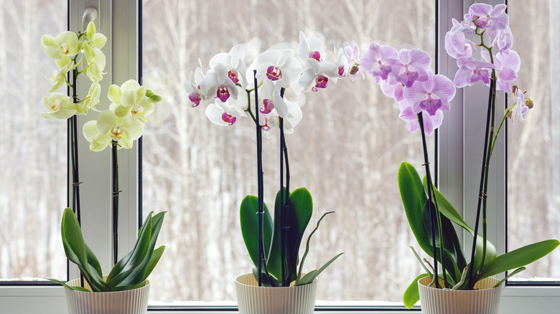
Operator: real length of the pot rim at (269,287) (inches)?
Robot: 5.2
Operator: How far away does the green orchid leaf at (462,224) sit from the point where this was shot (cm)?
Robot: 103.7
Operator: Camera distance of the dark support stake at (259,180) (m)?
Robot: 1.012
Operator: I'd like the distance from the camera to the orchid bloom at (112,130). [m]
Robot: 1.002
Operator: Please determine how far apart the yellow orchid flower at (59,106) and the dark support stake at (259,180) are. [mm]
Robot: 334
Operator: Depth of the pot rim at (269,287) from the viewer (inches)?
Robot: 39.2
